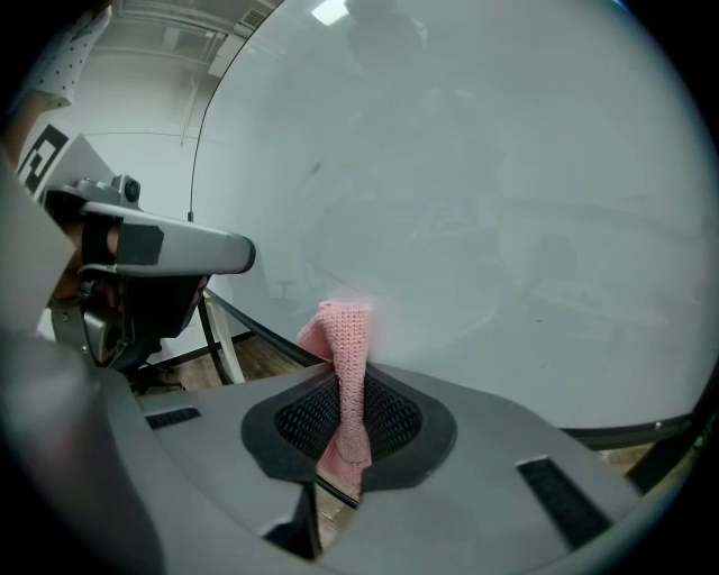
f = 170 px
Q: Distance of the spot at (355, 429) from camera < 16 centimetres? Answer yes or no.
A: yes
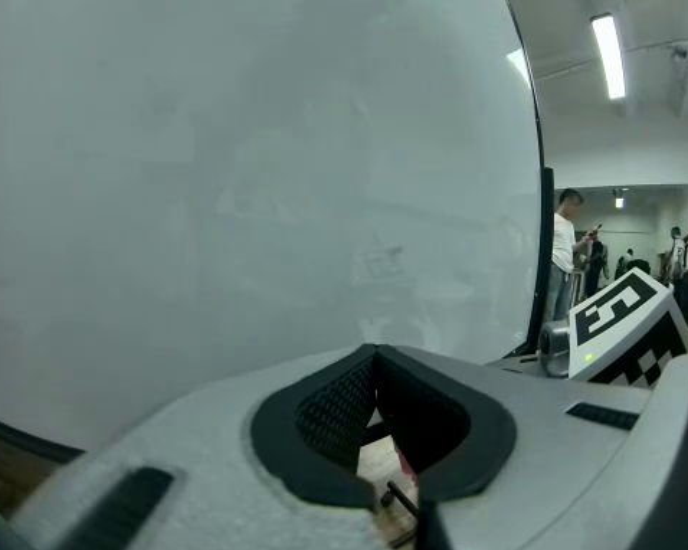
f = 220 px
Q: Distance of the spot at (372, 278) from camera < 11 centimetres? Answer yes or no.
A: no
